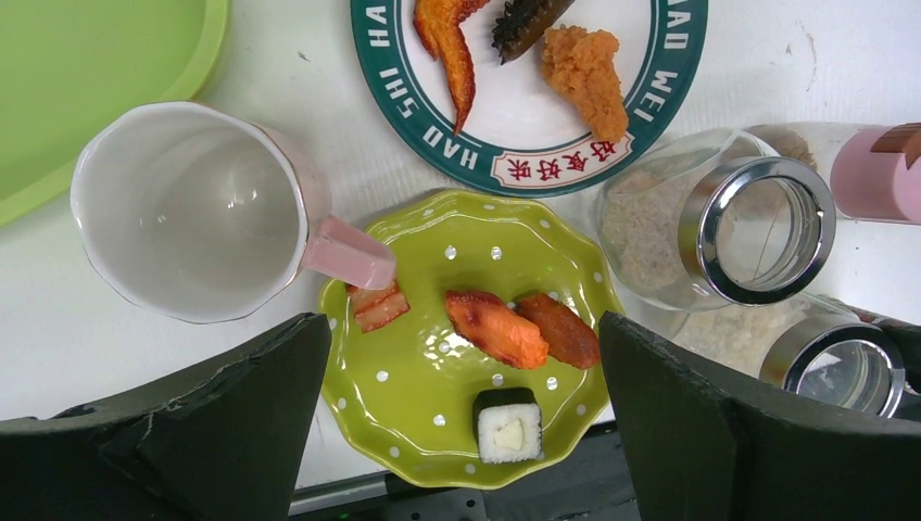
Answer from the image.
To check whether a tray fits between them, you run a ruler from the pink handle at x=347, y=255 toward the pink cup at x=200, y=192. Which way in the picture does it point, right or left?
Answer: Left.
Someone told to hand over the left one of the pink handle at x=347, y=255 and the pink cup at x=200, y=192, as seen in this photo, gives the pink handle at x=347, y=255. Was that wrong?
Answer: Yes.
